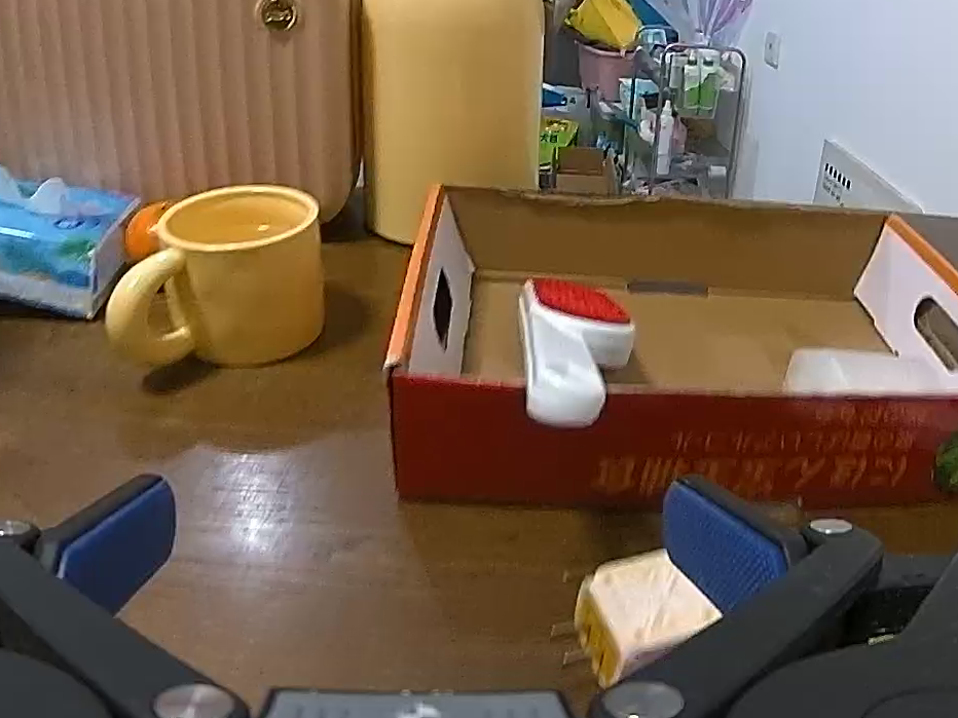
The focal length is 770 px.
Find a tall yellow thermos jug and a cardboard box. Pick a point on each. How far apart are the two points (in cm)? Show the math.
Tall yellow thermos jug: at (450, 3), depth ≈ 50.2 cm
Cardboard box: at (724, 287), depth ≈ 50.8 cm
Gap across the image ≈ 27.2 cm
Depth gap = 50.8 - 50.2 = 0.6 cm
Distance = √(gap across the image² + depth gap²) = √(27.2² + 0.6²) = 27.2 cm
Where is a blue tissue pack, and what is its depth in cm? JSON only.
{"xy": [56, 254], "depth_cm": 45.4}
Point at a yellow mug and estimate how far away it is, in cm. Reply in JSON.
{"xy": [238, 263], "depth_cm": 40.1}
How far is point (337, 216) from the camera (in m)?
0.63
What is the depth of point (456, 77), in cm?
52.4
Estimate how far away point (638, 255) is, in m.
0.51
